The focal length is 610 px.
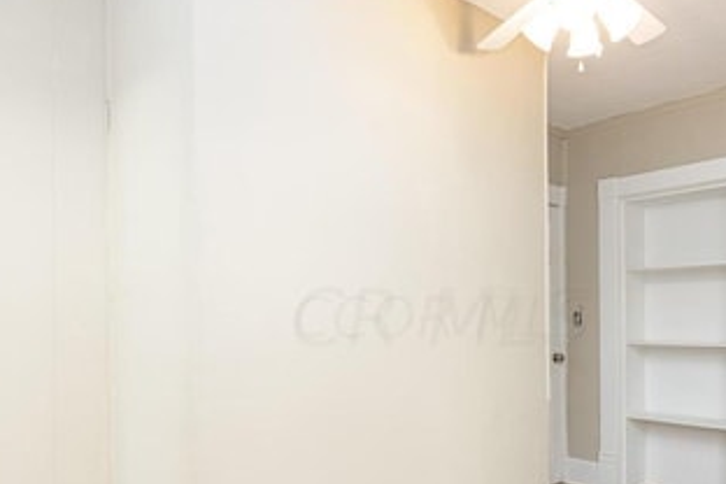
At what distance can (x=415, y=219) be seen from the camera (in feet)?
7.49

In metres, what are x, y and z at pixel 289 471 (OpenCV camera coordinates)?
(-0.22, 0.71, 1.84)

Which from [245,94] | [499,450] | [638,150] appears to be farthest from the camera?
[638,150]

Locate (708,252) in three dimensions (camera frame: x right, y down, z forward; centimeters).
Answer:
(222, 7, 366)

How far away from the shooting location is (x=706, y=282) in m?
3.68

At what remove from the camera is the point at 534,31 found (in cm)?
204

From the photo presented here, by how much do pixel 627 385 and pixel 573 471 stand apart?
2.33 ft

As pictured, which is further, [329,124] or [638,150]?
[638,150]

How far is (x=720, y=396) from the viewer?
3522 millimetres

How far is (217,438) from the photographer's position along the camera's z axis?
1.71 metres

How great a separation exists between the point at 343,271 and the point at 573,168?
8.78 ft

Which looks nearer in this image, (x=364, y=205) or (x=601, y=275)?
(x=364, y=205)

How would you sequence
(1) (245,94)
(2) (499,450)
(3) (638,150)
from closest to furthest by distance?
(1) (245,94), (2) (499,450), (3) (638,150)

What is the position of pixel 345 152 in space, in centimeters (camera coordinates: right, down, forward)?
(-4, -28, 210)

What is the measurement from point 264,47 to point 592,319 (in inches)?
115

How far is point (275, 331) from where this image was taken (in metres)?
1.87

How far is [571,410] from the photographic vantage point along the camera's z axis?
3951 millimetres

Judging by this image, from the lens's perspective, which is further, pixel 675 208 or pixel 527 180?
pixel 675 208

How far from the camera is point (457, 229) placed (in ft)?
7.98

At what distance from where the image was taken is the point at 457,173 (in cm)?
247

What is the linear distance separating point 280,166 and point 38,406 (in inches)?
44.4

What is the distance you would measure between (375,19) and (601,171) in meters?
2.33

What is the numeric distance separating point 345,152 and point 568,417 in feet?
9.23
